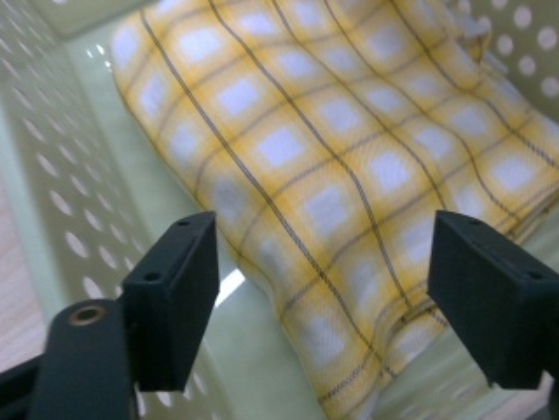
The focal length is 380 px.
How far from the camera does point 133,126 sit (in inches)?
8.09

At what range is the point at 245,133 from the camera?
0.457 ft

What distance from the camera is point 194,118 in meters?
0.146

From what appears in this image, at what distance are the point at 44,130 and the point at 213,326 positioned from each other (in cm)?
9.8

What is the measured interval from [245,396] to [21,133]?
12.1 centimetres

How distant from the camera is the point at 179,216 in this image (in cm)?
18.2

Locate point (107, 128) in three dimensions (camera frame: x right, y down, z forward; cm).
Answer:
(-9.2, -4.4, 20.6)

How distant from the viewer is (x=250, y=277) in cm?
14.9

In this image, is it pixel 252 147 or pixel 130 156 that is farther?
pixel 130 156

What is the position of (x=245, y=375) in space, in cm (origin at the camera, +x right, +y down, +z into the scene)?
(-1.4, 6.7, 15.4)

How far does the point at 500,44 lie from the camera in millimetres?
178

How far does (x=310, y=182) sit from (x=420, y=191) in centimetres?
4.4

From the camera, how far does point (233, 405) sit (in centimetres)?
15.0

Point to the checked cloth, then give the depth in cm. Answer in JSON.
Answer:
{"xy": [336, 149], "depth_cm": 13.5}

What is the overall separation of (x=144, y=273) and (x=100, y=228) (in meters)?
0.072

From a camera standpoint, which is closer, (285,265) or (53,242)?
(53,242)

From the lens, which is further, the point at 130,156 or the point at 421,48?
the point at 130,156

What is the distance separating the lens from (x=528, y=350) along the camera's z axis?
0.221 ft
